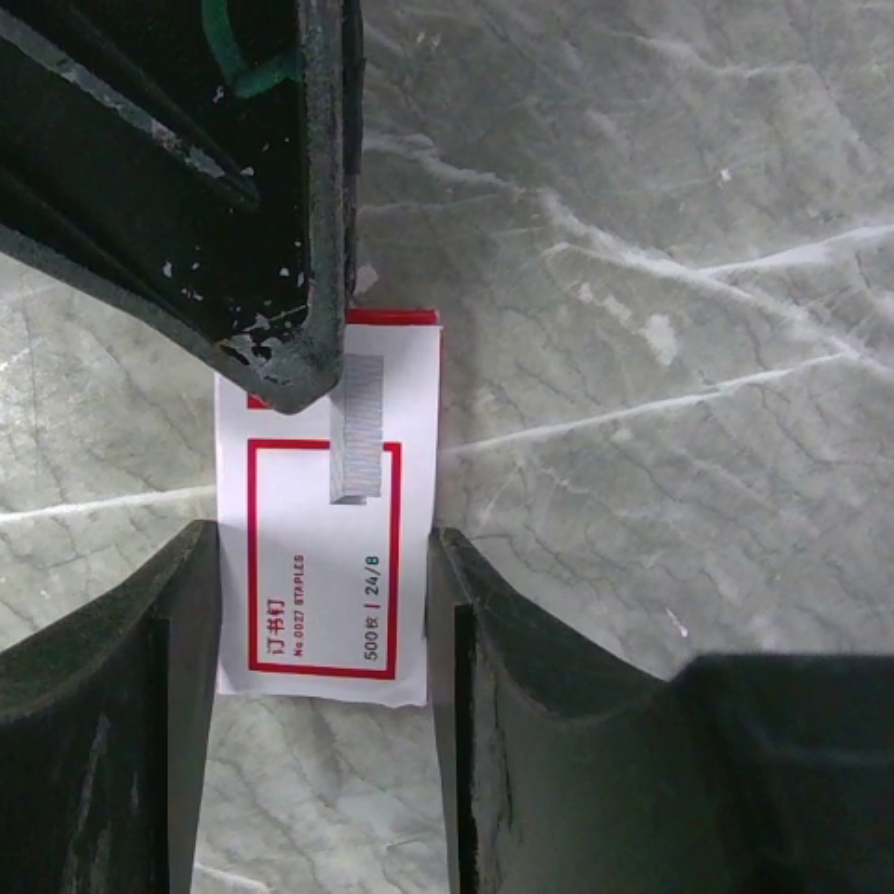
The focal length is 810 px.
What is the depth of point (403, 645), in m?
0.143
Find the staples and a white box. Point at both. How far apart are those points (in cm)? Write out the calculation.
Staples: pixel (358, 431), depth ≈ 13.9 cm
White box: pixel (321, 624), depth ≈ 14.4 cm
Difference across the image ≈ 3.5 cm
Depth difference = 14.4 - 13.9 = 0.5 cm
Distance = sqrt(difference across the image^2 + depth difference^2) = sqrt(3.5^2 + 0.5^2) = 3.5 cm
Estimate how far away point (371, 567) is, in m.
0.142
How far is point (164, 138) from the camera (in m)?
0.093
